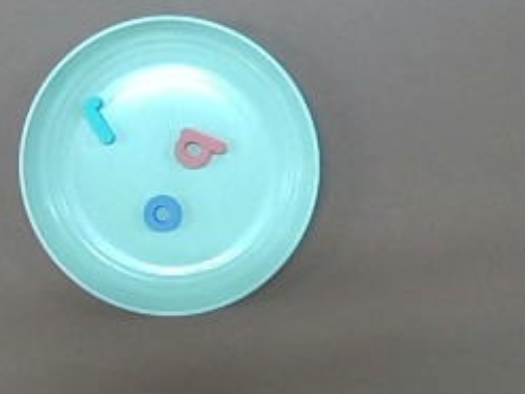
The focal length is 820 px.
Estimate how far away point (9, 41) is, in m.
0.558
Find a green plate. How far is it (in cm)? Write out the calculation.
Position in the image: (248, 246)
Endpoints: (63, 59), (276, 272)
Apparent span = sqrt((276 - 63)^2 + (272 - 59)^2) = 301 px
Actual span: about 19.6 cm
Depth = focal length * actual span / apparent span = 820 * 19.6 / 301 = 53.4 cm
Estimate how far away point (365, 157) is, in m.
0.558
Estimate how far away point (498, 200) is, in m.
0.558
